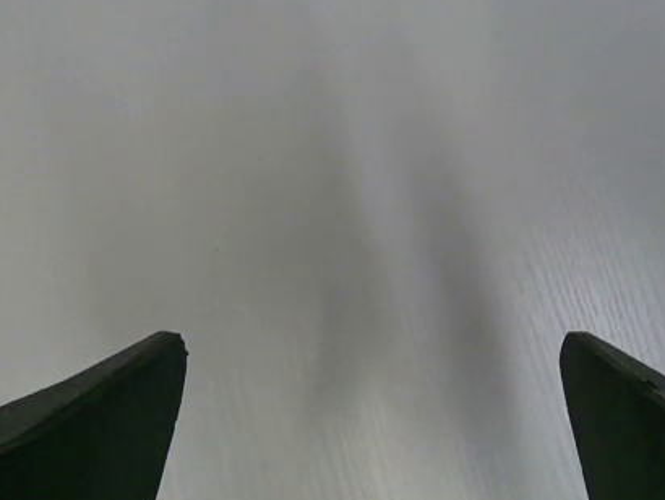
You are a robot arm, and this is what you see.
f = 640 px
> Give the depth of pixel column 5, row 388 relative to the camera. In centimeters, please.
26.1
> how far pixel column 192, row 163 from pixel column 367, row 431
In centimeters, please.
12.4
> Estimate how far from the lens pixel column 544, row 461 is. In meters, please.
0.224
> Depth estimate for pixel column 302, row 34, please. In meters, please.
0.252
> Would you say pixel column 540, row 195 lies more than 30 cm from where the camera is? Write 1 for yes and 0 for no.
0
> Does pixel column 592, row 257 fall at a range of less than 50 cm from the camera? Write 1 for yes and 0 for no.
1
